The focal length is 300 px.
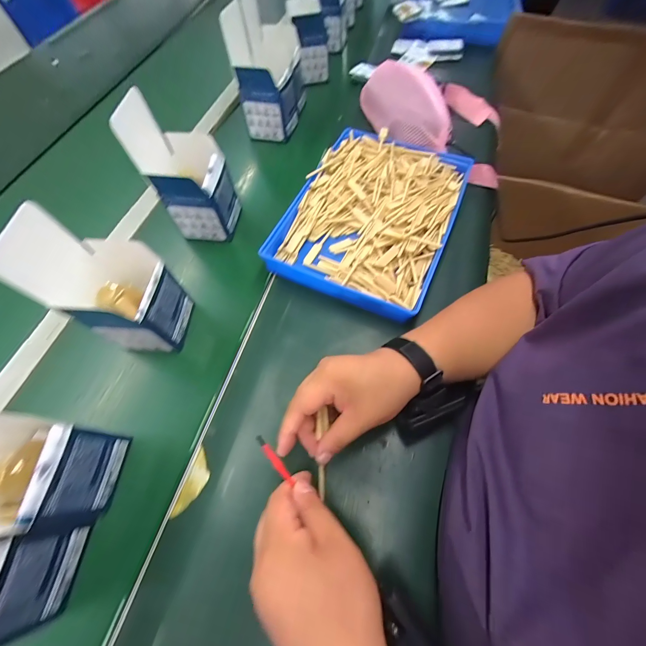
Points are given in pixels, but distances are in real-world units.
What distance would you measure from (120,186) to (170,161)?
33.6 centimetres

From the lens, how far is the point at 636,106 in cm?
75.9

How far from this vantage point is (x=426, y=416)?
11.97 inches

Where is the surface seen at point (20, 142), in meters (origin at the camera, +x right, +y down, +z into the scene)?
(-0.600, -0.358, 0.588)

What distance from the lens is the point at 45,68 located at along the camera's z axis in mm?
709

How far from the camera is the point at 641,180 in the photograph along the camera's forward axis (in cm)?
90.9

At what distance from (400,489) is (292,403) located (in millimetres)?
167

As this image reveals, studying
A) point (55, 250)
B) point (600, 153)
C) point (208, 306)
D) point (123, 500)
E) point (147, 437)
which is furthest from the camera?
point (600, 153)

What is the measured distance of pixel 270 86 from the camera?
1.635 ft

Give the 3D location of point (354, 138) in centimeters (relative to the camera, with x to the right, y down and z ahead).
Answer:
(5.6, -32.9, 53.0)

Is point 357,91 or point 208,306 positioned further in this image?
point 357,91

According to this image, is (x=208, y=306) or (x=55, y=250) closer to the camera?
(x=55, y=250)

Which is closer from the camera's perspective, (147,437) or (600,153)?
(147,437)

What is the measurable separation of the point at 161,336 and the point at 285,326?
0.497ft

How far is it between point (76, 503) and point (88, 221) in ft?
2.070

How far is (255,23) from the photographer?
0.534 metres

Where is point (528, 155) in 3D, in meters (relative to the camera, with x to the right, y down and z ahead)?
(0.648, -0.528, 0.937)

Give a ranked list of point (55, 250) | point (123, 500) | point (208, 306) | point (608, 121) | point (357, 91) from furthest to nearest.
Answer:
1. point (608, 121)
2. point (357, 91)
3. point (208, 306)
4. point (123, 500)
5. point (55, 250)

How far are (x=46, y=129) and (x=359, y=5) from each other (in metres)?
0.812

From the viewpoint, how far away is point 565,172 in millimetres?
954

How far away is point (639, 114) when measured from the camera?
2.532ft

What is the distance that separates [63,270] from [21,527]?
0.763 ft

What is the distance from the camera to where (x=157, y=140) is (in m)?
0.413
